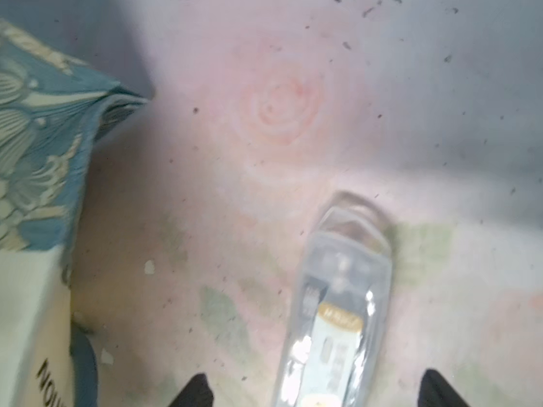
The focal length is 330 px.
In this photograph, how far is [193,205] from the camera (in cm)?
20.7

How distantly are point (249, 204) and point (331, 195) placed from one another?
0.050 m

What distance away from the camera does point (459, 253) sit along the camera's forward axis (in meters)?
0.137

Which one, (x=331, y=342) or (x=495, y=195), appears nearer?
(x=495, y=195)

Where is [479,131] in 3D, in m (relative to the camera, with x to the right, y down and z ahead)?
(0.087, -0.028, 0.126)

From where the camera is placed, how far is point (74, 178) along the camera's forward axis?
0.527 ft

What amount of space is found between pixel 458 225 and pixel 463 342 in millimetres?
50

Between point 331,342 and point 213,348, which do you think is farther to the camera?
point 213,348

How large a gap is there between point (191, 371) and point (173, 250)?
0.256 ft

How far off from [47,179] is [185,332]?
0.398ft

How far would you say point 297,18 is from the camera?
0.158 meters

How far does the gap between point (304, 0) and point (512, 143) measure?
0.364ft

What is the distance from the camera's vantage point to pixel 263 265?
18.9 cm

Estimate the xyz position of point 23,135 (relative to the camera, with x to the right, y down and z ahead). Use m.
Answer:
(-0.110, -0.029, 0.159)

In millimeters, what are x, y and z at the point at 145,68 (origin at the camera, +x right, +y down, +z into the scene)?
(-76, -78, 210)

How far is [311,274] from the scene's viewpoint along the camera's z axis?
156mm

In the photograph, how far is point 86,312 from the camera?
10.84 inches

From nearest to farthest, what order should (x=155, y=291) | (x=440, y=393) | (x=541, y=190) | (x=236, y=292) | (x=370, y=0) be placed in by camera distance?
(x=440, y=393) < (x=541, y=190) < (x=370, y=0) < (x=236, y=292) < (x=155, y=291)

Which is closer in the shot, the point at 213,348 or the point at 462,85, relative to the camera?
the point at 462,85

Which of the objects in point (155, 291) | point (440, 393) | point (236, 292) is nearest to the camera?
point (440, 393)

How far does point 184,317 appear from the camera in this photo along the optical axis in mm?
225

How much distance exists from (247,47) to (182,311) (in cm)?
16.0

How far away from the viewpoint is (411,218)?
145 millimetres
